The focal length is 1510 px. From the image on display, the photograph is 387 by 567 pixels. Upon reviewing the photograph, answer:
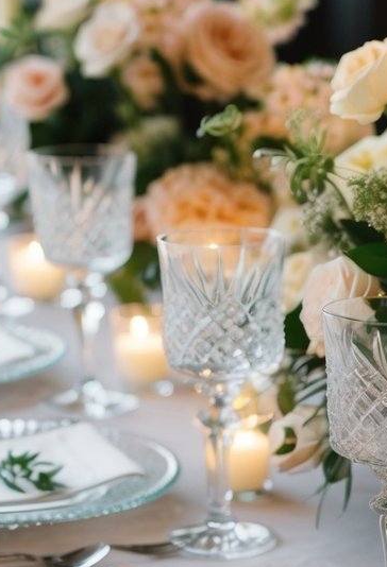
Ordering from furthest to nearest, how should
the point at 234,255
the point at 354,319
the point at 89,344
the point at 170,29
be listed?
1. the point at 170,29
2. the point at 89,344
3. the point at 234,255
4. the point at 354,319

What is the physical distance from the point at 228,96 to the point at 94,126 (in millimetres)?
248

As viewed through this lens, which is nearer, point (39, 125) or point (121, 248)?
point (121, 248)

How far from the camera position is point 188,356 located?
4.14 ft

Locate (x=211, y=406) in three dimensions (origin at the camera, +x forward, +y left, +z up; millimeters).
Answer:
(1286, -15, -104)

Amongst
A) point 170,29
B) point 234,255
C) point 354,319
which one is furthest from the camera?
point 170,29

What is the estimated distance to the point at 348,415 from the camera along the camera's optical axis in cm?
104

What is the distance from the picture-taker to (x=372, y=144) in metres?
1.38

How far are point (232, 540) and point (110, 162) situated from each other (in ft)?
1.81

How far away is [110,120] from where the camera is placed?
2.25 meters

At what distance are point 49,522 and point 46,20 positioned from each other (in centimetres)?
120

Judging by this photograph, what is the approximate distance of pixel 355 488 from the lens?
140 centimetres

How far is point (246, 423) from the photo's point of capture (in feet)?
4.69

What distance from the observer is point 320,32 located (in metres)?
6.33

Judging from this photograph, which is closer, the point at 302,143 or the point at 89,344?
the point at 302,143

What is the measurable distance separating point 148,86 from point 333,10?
4.19 meters

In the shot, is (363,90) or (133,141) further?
(133,141)

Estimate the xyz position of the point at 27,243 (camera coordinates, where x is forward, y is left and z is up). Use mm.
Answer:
(2259, 246, 59)

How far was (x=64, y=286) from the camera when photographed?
2.18m

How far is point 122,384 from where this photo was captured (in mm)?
1744

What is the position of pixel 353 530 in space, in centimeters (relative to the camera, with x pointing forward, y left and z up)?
(129, -14, -21)

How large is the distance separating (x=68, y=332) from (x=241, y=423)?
0.60m

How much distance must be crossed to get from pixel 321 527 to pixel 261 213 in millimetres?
805
